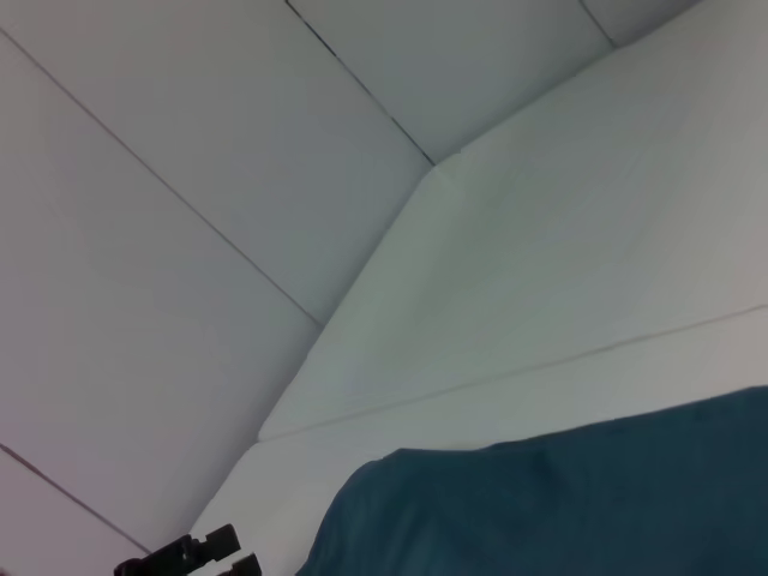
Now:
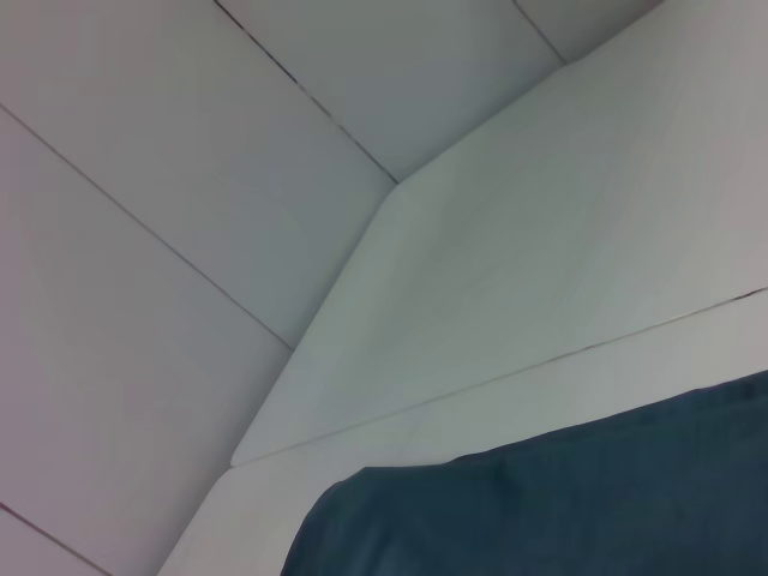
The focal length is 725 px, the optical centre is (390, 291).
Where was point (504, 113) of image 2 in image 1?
[549, 96]
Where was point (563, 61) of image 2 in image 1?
[614, 45]
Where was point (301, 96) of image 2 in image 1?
[342, 72]
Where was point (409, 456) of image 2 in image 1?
[445, 440]
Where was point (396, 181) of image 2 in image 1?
[433, 163]
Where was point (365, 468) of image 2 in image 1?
[400, 449]
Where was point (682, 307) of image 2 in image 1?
[741, 302]
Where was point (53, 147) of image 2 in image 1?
[95, 113]
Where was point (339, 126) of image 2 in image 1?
[378, 104]
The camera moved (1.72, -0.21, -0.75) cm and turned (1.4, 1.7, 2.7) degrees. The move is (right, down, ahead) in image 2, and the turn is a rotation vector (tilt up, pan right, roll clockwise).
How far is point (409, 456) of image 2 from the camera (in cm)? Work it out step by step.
Match in image 1: (445, 440)
Lens distortion: small
Corrected for the turn = (445, 440) rotated by (-1.4, -1.7, -2.7) degrees = (431, 456)
Disparity in x = 431 - 409 = 22 px
Pixels from centre = 431 - 390 = 41 px
Depth = (focal length * move right - pixels from centre * move ahead) / disparity = (725 * 1.72 - 41 * (-0.75)) / 22 = (1247 - (-30.75)) / 22 = 1277.75 / 22 = 58.1 cm
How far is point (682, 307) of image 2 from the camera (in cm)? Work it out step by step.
Match in image 1: (741, 302)
Lens distortion: small
Corrected for the turn = (741, 302) rotated by (-1.4, -1.7, -2.7) degrees = (715, 304)
Disparity in x = 715 - 682 = 33 px
Pixels from centre = 715 - 390 = 325 px
Depth = (focal length * move right - pixels from centre * move ahead) / disparity = (725 * 1.72 - 325 * (-0.75)) / 33 = (1247 - (-243.75)) / 33 = 1490.75 / 33 = 45.2 cm
